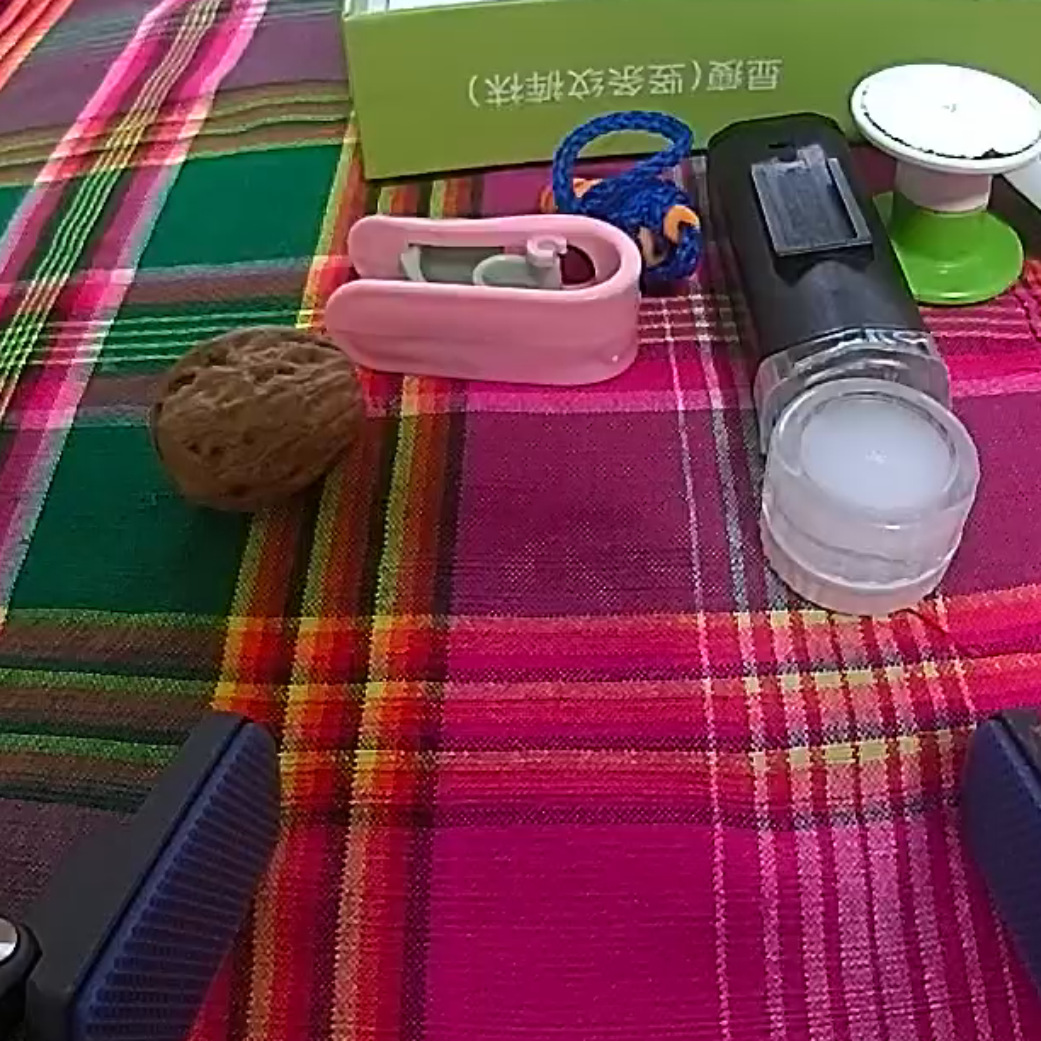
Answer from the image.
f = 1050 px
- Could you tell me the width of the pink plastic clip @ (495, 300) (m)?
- ~0.026 metres
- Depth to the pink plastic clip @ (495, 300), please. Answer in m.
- ~0.150 metres
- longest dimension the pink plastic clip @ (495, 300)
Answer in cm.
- ~4.7 centimetres
